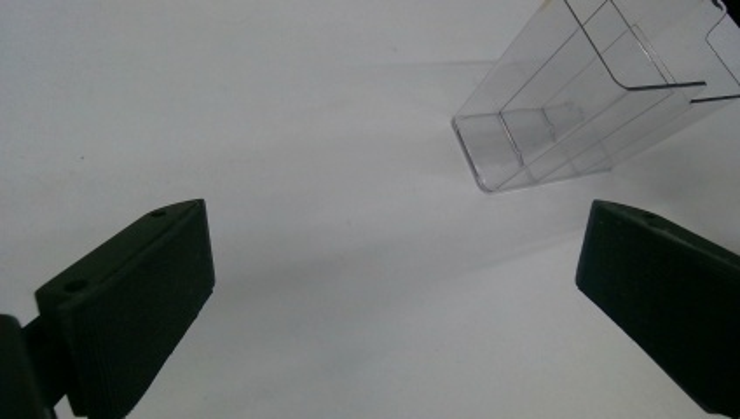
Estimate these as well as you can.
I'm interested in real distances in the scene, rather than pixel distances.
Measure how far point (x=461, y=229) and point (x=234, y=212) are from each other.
Roughly 13.0 cm
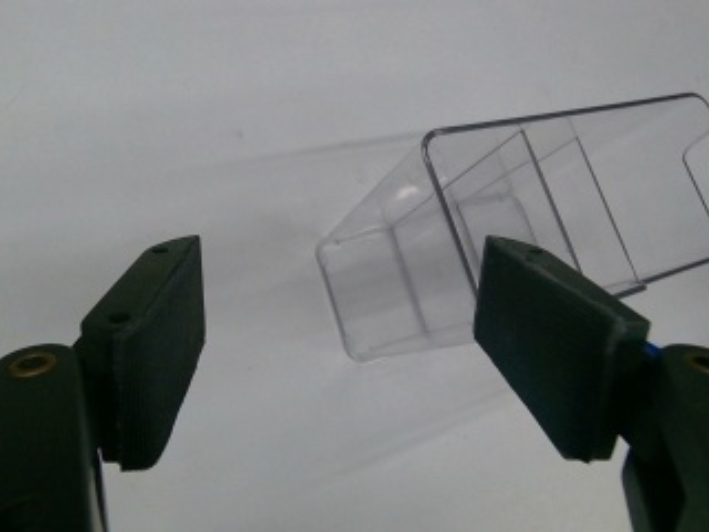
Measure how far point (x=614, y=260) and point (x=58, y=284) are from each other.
Roughly 23.0 cm
